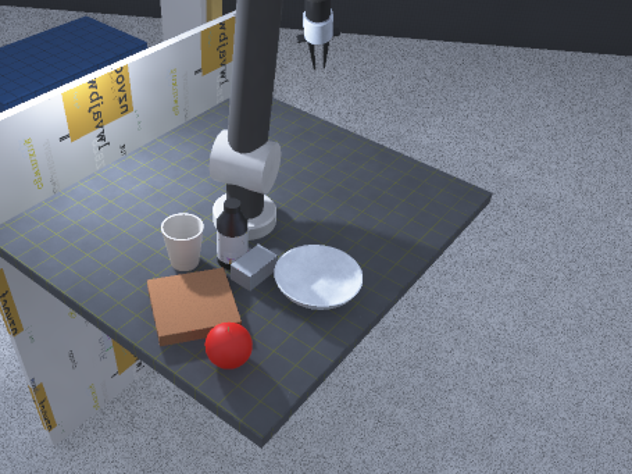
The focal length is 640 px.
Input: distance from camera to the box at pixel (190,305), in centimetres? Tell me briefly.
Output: About 108.8 cm from the camera.
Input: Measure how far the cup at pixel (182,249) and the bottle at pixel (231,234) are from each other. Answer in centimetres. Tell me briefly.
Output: Around 9.2 cm, point to point.
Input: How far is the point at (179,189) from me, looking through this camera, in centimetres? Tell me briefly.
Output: 137.4 cm.
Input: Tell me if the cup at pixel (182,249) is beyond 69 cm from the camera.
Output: Yes
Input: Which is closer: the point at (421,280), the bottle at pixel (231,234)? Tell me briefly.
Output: The bottle at pixel (231,234) sits closer.
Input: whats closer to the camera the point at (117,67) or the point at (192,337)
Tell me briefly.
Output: The point at (192,337) is nearer.
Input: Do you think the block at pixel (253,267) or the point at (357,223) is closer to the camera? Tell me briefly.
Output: I'd say the block at pixel (253,267).
